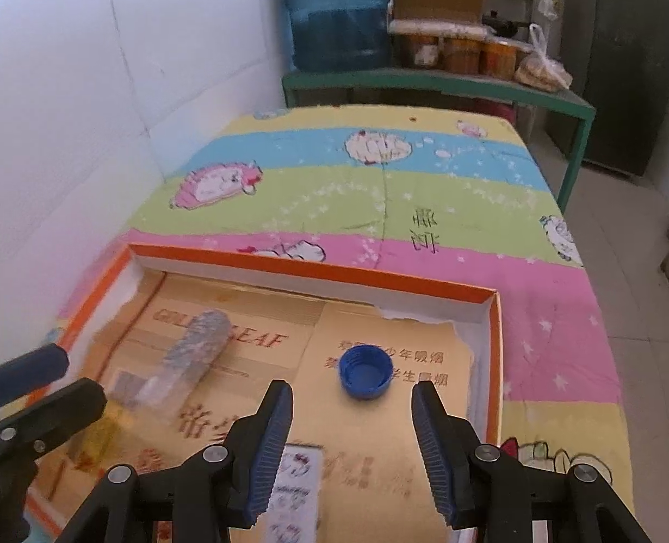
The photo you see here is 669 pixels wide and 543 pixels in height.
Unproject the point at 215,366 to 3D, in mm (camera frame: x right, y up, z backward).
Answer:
(-78, -60, -200)

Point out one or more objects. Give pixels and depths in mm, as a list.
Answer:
- small gold block [98,437]: 165 mm
- tall floral-patterned box [292,519]: 124 mm
- blue bottle cap [365,370]: 185 mm
- orange-rimmed tray [493,365]: 160 mm

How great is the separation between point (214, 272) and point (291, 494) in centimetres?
17.4

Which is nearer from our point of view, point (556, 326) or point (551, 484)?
point (551, 484)

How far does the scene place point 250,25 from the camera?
1.852ft

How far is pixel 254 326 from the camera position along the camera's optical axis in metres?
0.221

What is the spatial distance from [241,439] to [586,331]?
9.42 inches

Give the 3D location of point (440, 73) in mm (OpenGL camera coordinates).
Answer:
(255, 507, -710)

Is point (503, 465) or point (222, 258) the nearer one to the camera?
point (503, 465)

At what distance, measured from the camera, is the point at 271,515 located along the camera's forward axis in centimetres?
12.6

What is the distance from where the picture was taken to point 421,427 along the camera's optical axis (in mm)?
96

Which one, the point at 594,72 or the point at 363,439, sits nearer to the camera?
the point at 363,439

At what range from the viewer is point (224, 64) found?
20.49 inches

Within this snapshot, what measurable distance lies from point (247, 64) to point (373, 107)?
299 millimetres

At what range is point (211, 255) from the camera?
241mm

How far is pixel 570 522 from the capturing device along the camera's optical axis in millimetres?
43

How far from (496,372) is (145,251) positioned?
0.924 ft

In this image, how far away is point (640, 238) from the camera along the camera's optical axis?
3.288 feet
